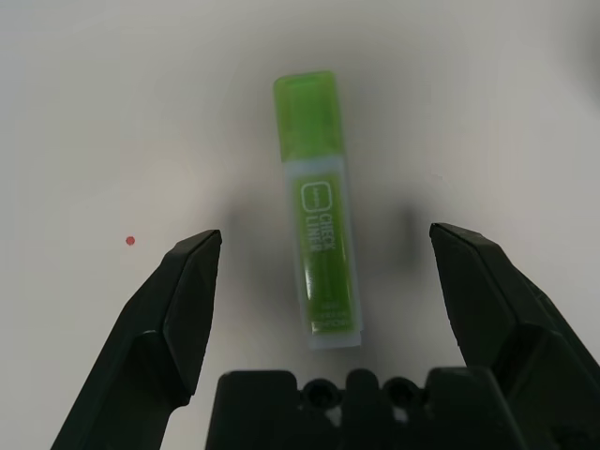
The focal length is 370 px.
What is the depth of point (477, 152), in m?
0.14
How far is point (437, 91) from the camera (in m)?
0.14
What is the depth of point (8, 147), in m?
0.17
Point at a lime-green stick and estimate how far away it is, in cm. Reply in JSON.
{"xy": [321, 246], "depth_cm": 14.2}
